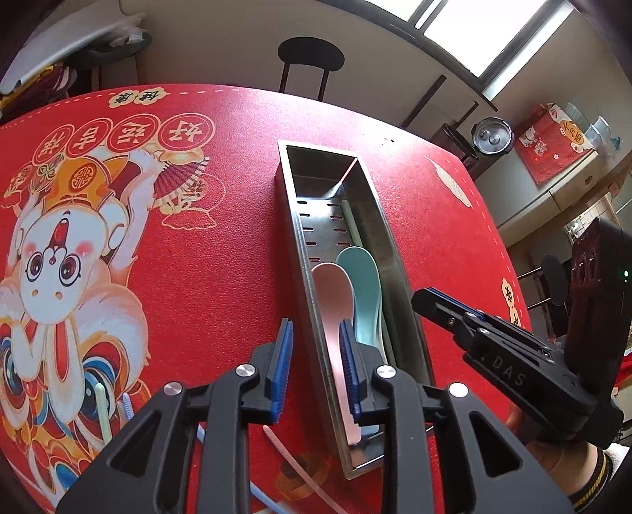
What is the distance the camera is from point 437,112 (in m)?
1.103

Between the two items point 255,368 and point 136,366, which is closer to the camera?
point 255,368

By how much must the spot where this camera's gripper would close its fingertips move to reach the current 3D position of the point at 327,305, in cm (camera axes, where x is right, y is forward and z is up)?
(1.1, 5.3, 0.3)

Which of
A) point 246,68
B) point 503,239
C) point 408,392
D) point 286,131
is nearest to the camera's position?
point 408,392

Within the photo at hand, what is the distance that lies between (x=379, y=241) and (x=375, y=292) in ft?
0.170

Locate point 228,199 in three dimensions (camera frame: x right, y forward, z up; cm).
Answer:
(-8.1, 21.5, 6.1)

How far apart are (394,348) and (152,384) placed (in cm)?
20.2

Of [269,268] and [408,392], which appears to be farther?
[269,268]

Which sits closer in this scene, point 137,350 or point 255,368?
point 255,368

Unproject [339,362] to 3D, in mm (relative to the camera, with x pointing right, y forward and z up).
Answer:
(19, 167, -72)

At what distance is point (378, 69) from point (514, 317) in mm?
1153

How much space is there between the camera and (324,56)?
60.3 centimetres

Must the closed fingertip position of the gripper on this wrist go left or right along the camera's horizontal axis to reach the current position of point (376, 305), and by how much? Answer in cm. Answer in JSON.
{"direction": "right", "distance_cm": 5.2}

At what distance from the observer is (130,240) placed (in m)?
0.162

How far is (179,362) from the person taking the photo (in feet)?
0.470

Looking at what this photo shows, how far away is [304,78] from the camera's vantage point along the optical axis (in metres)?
0.879

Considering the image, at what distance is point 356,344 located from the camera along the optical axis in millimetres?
96

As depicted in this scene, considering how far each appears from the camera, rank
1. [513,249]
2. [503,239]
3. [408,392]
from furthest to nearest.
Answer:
[513,249] > [503,239] > [408,392]

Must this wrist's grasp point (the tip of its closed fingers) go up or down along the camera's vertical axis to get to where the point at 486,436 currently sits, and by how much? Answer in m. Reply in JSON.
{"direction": "down", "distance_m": 0.018}

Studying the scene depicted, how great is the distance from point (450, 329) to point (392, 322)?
0.073m

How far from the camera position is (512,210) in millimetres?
1229

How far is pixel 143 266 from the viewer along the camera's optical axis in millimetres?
159

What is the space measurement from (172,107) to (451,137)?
1.198 m

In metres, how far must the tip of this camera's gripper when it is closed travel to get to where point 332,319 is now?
0.054

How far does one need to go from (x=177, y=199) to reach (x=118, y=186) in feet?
0.236

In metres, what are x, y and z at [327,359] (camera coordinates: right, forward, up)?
(0.008, 0.144, -0.060)

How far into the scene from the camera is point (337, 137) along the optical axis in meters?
0.326
